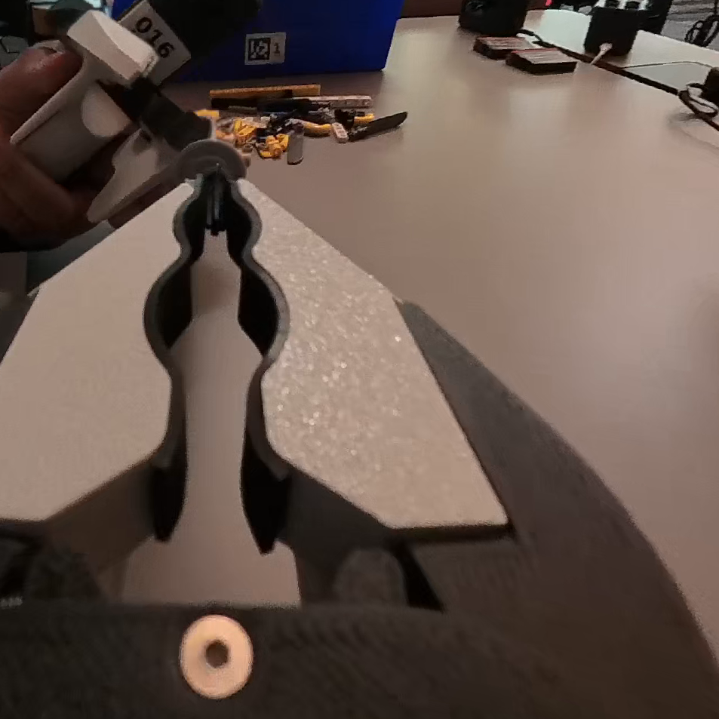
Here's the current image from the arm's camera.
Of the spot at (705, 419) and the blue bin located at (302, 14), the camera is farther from the blue bin located at (302, 14).
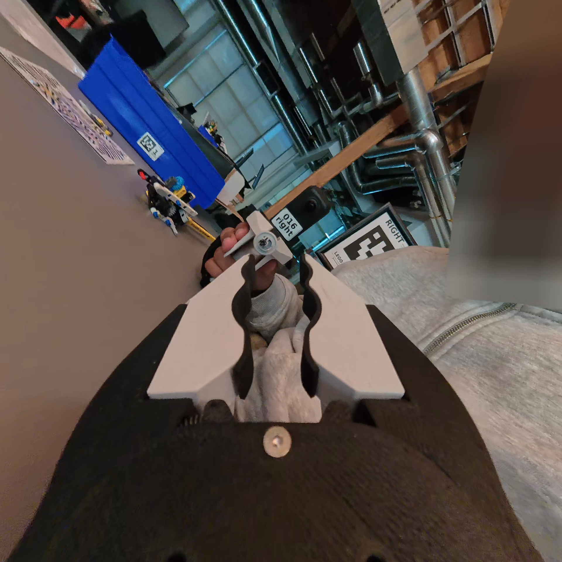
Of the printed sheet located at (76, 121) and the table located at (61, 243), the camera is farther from the printed sheet.
